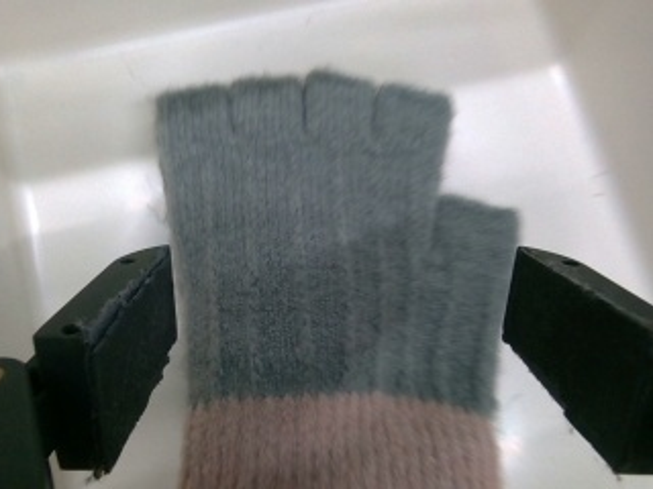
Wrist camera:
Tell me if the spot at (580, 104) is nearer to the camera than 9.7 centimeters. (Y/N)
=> N.
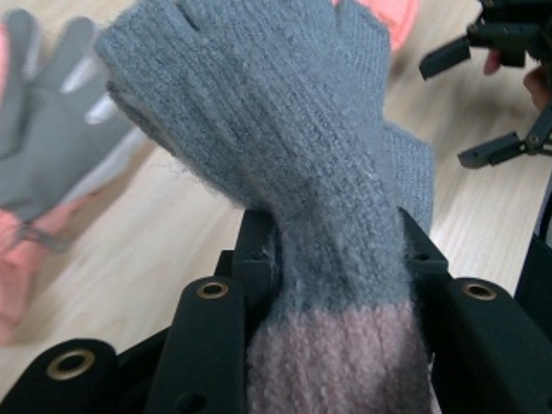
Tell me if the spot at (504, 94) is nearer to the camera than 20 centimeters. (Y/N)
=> N.
